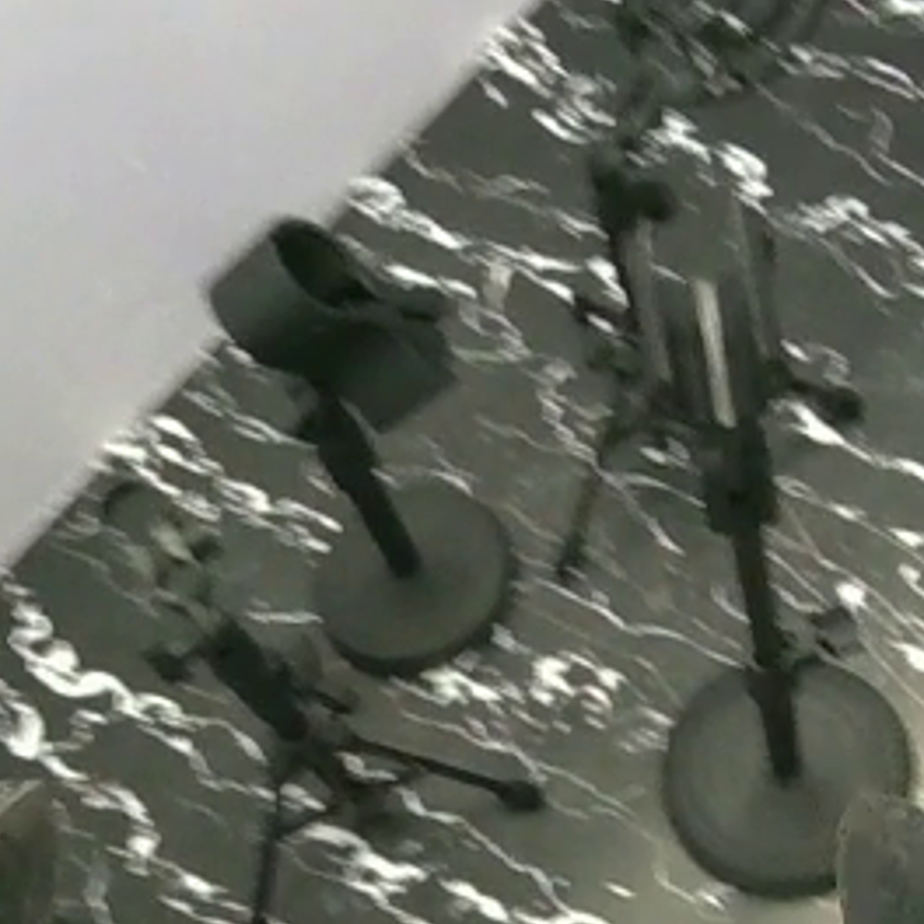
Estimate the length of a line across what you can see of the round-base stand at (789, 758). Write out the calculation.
Physical size ≈ 11.6 cm
Opposite edges: (702, 867), (855, 677)
Apparent size = √((855 − 702)² + (867 − 677)²) = 244 px
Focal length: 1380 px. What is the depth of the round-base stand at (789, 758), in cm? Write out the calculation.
Distance from the camera = focal length × physical size ÷ apparent size = 1380 × 11.6 ÷ 244 = 65.6 cm
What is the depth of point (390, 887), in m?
0.664
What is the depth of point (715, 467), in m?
0.378
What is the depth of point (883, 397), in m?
0.716
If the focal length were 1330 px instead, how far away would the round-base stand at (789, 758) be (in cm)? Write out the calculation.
Distance from the camera = focal length × physical size ÷ apparent size = 1330 × 11.6 ÷ 244 = 63.2 cm
